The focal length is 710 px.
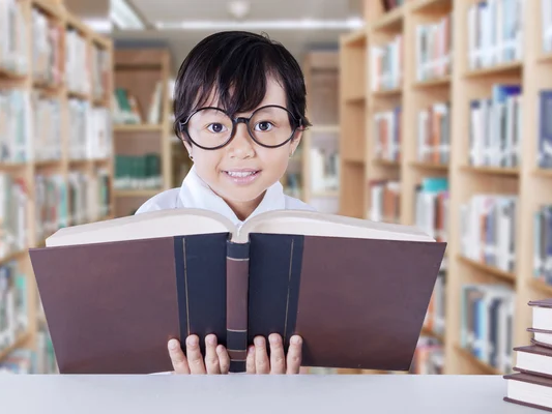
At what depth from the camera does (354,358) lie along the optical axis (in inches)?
42.1

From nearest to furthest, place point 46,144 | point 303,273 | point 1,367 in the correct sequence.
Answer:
point 303,273, point 1,367, point 46,144

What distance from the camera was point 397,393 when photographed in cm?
84

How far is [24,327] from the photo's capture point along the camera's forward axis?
327cm

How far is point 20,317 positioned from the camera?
322 cm

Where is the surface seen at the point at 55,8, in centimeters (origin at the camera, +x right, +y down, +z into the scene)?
(-118, -106, 383)

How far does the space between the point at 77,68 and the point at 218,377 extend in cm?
376

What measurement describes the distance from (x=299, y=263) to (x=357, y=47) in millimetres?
4177

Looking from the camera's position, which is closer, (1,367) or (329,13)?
(1,367)

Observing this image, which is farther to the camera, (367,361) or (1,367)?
(1,367)

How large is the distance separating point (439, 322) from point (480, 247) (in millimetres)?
625

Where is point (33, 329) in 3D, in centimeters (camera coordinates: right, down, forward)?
(-113, 57, 336)

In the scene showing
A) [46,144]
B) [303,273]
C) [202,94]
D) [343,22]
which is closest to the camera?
[303,273]

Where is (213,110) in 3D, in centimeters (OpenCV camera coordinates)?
(-12, -18, 134)

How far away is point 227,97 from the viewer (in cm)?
134

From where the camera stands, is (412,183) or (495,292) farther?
(412,183)

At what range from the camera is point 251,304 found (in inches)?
40.7

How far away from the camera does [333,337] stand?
1.06 m

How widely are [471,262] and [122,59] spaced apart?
3891 millimetres

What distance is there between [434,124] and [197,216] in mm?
2608

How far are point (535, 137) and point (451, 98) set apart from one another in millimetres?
1066

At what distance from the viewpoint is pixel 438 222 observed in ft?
11.1

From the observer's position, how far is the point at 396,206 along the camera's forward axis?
3993 millimetres
